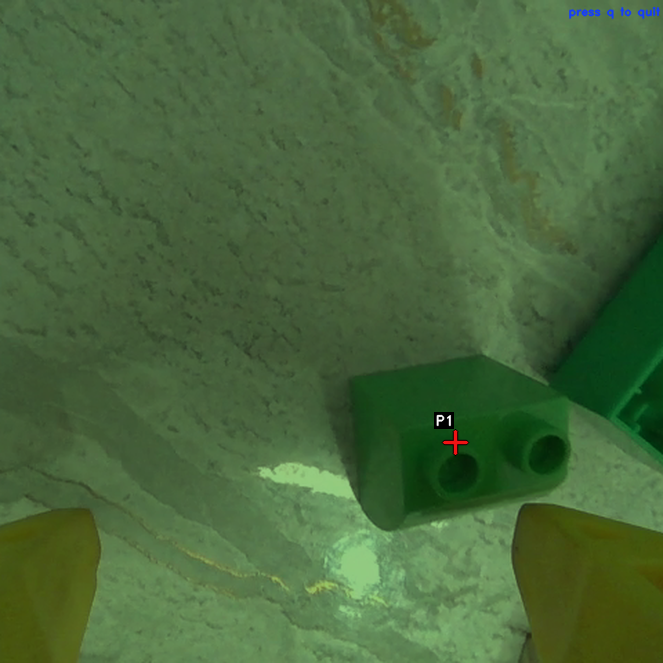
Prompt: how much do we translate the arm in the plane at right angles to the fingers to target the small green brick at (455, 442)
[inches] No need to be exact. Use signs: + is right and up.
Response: [+1, +1]

